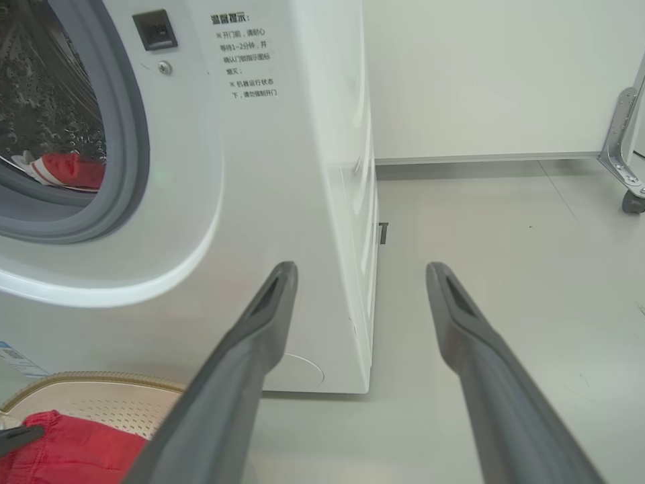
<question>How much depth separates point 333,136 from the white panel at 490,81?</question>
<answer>0.433 m</answer>
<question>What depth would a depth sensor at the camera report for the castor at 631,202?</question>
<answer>0.647 m</answer>
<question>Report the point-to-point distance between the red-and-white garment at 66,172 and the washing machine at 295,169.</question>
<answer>0.301 m</answer>
